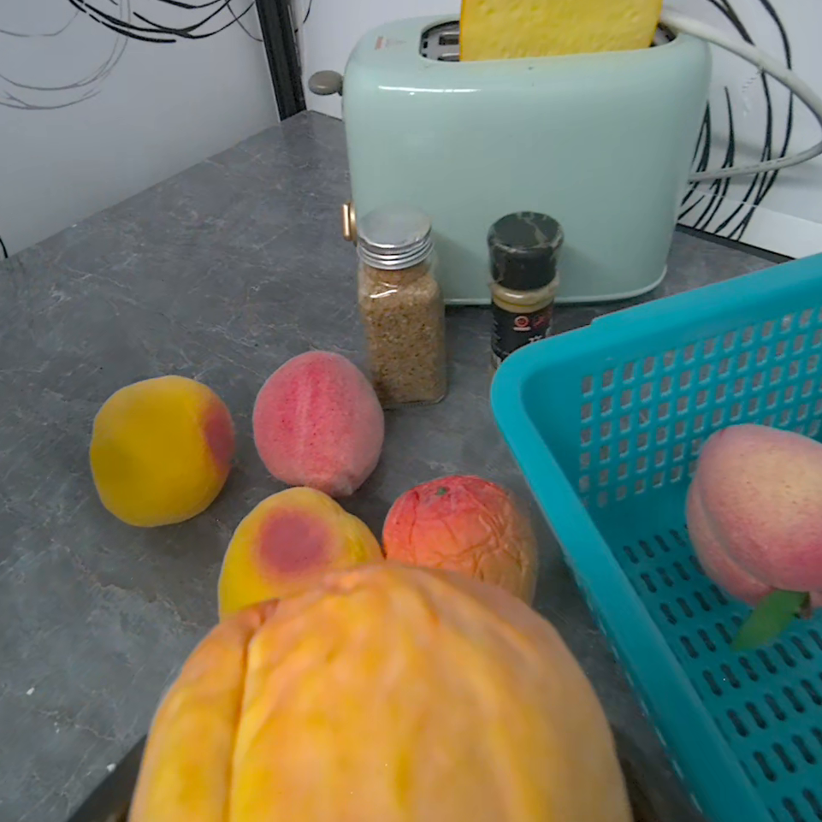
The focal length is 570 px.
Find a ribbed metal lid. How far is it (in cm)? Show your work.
Location: (393, 233)
Edge pixels: (357, 238), (431, 238)
Size in the image = 431 - 357 = 74 px
True size ≈ 4.0 cm
Distance from the camera = focal length * true size / size in the image = 570 * 4.0 / 74 = 30.8 cm
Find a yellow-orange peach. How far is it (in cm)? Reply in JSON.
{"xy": [381, 736], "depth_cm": 6.3}
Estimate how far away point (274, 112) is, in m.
0.801
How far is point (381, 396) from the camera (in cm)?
37.4
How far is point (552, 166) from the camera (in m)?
0.349
